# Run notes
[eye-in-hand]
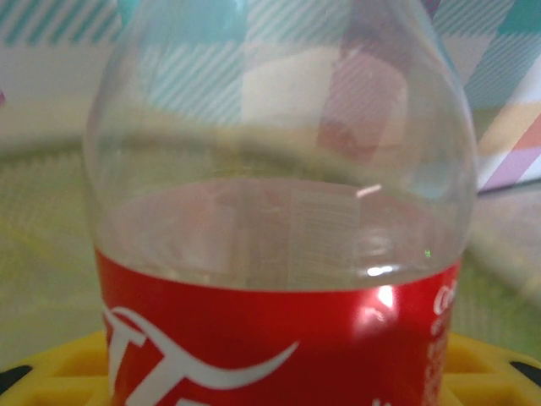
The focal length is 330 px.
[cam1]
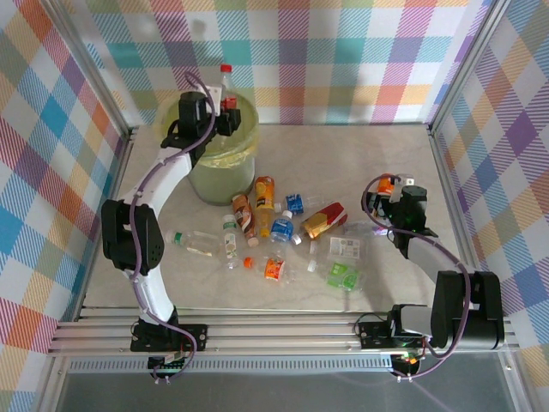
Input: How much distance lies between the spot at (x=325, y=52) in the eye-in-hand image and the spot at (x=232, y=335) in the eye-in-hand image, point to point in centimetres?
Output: approx. 30.0cm
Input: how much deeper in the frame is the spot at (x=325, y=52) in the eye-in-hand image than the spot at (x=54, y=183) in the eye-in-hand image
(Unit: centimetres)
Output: approx. 17.7cm
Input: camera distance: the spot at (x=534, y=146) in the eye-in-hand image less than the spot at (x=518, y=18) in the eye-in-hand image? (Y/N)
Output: N
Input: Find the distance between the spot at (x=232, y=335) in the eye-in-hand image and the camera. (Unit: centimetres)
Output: approx. 4.8cm
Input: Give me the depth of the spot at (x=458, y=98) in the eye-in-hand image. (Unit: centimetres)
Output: approx. 38.2cm
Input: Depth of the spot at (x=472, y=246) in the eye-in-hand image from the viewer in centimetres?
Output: approx. 47.4cm
